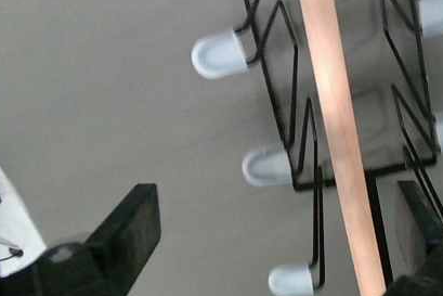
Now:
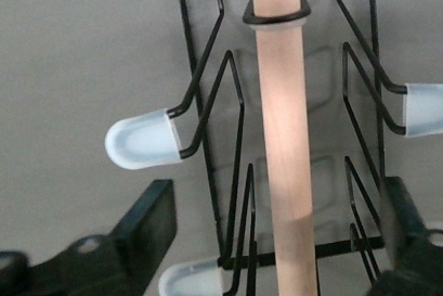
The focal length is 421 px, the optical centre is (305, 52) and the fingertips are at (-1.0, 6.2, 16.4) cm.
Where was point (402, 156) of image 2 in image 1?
out of view
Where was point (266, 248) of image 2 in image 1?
[330, 173]
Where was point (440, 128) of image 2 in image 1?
out of view
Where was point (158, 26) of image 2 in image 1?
out of view
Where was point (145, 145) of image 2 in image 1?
[221, 58]
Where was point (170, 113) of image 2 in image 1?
[235, 28]
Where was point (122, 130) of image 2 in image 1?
[203, 48]
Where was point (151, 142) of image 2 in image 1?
[224, 55]
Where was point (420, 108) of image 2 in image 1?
[433, 10]
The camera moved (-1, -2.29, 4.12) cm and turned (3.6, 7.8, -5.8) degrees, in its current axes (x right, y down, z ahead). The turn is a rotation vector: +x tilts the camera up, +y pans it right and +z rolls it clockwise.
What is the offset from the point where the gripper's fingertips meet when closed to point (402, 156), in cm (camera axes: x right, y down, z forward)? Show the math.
Match in image 1: out of view, so can't triangulate
Estimated depth ≈ 32.5 cm
Right of the camera = (x − centre x) × depth ÷ focal length = (402 − 305) × 32.5 ÷ 421 = 7.5 cm
Down from the camera = (y − centre y) × depth ÷ focal length = (156 − 52) × 32.5 ÷ 421 = 8.0 cm
From the fingertips = (right, down, depth) − fingertips = (7.5, 8.0, 32.5) − (-1.0, 6.2, 16.4) = (8.5, 1.8, 16.1) cm
Is that point where the fingertips would close? no
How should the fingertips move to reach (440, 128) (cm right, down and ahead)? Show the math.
Match in image 1: out of view, so can't triangulate
Estimated depth ≈ 15.7 cm
Right of the camera = (x − centre x) × depth ÷ focal length = (440 − 305) × 15.7 ÷ 421 = 5.0 cm
Down from the camera = (y − centre y) × depth ÷ focal length = (128 − 52) × 15.7 ÷ 421 = 2.8 cm
From the fingertips = (right, down, depth) − fingertips = (5.0, 2.8, 15.7) − (-1.0, 6.2, 16.4) = (6.0, -3.4, -0.7) cm
Is that point where the fingertips would close? no
